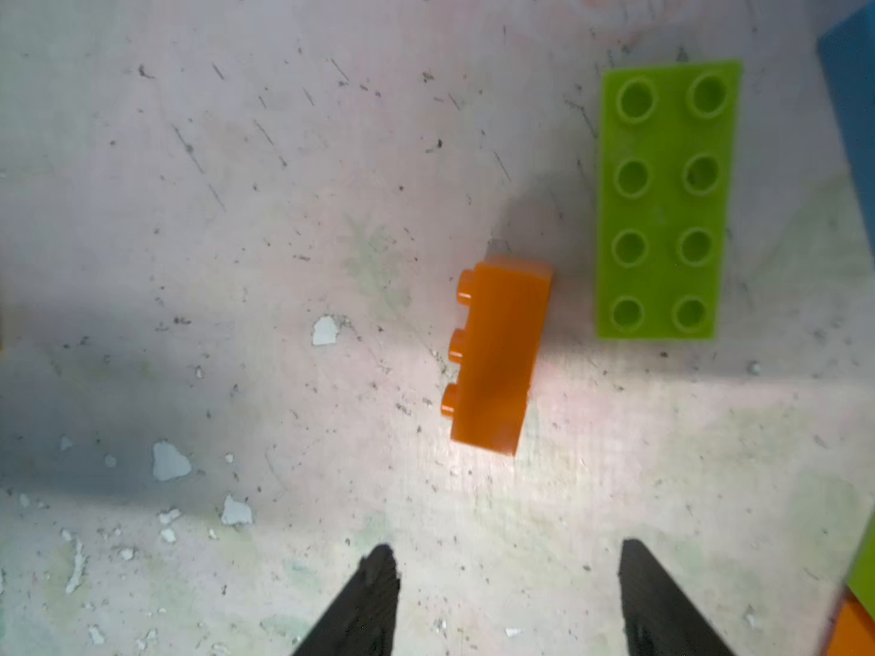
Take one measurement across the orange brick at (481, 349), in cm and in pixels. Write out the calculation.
True span ≈ 2.6 cm
Edges: (450, 343), (535, 360)
Span in the image = √((535 − 450)² + (360 − 343)²) = 87 px
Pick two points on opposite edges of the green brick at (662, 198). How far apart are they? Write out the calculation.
True span ≈ 3.2 cm
Edges: (598, 195), (726, 202)
Span in the image = √((726 − 598)² + (202 − 195)²) = 128 px
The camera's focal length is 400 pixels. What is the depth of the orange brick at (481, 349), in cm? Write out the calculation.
Distance from the camera = focal length × true span ÷ span in the image = 400 × 2.6 ÷ 87 = 12.0 cm
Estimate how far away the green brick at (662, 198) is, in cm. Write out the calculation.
Distance from the camera = focal length × true span ÷ span in the image = 400 × 3.2 ÷ 128 = 10.0 cm
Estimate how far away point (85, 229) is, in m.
0.164
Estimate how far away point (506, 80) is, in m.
0.123
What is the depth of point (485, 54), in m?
0.123
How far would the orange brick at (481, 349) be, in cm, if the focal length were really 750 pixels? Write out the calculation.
Distance from the camera = focal length × true span ÷ span in the image = 750 × 2.6 ÷ 87 = 22.4 cm
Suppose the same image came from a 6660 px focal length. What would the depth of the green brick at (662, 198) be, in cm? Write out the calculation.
Distance from the camera = focal length × true span ÷ span in the image = 6660 × 3.2 ÷ 128 = 166.5 cm
